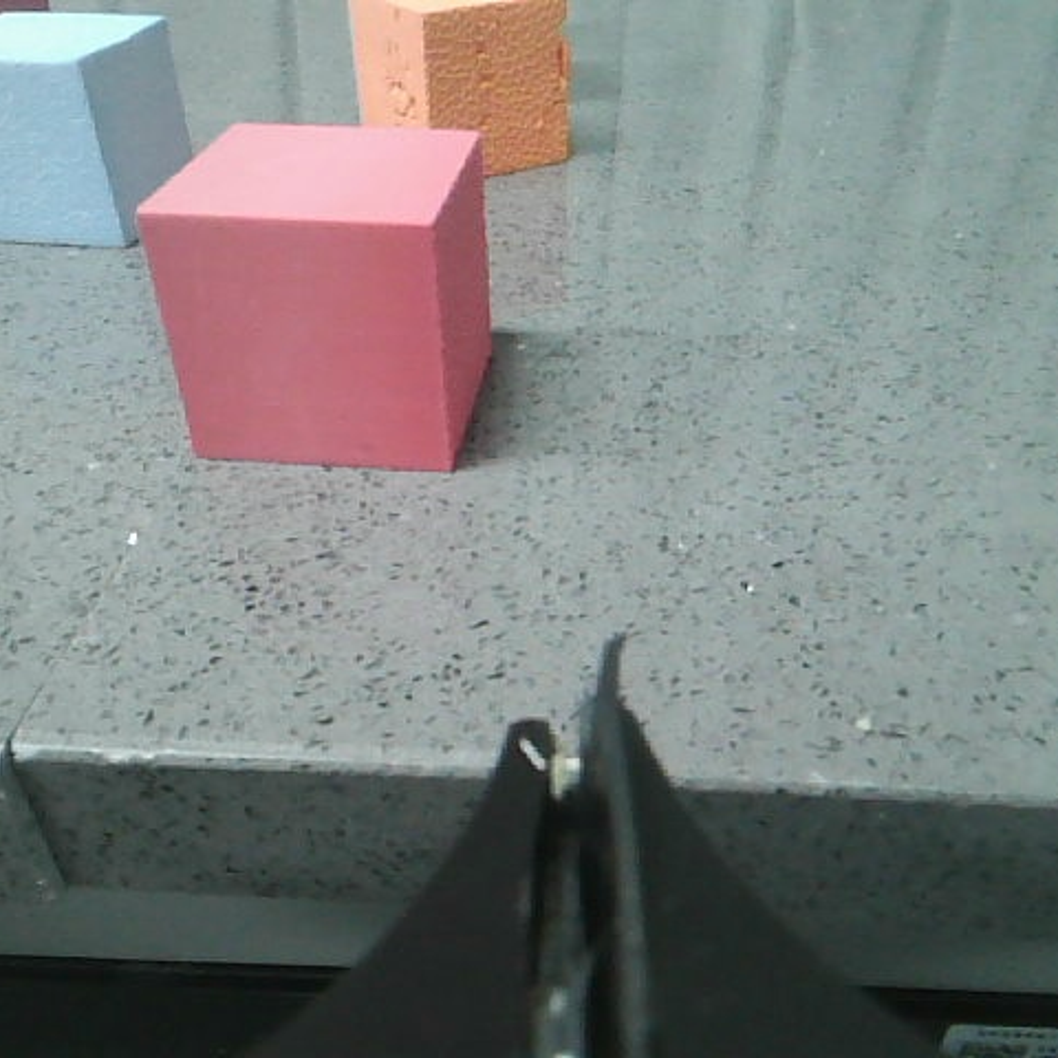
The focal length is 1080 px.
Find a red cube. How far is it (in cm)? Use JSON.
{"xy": [320, 294], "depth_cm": 22.8}
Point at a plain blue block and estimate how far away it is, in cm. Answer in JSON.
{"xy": [38, 122], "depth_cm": 34.2}
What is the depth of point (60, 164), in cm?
34.9
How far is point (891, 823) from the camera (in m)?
0.179
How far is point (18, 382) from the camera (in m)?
0.287
